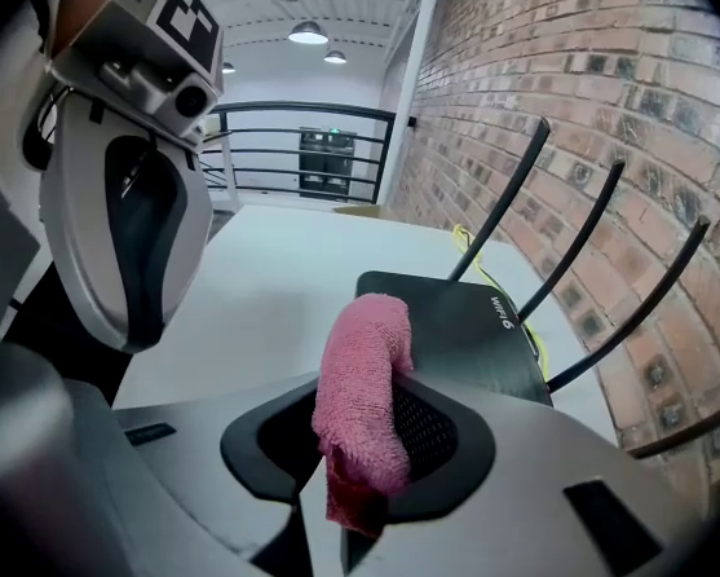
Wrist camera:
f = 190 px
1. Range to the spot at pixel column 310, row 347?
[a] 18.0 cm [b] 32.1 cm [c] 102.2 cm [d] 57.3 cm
[a] 18.0 cm
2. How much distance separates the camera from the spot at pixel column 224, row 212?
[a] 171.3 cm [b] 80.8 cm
[a] 171.3 cm
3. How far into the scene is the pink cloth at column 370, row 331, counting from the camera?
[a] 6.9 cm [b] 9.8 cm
[b] 9.8 cm
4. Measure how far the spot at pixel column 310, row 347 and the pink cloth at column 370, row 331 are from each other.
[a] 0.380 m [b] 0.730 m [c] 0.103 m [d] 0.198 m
[c] 0.103 m
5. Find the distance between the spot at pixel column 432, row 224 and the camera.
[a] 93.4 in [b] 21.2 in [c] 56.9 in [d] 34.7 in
[d] 34.7 in
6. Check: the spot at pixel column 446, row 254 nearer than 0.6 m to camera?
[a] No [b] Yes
[b] Yes
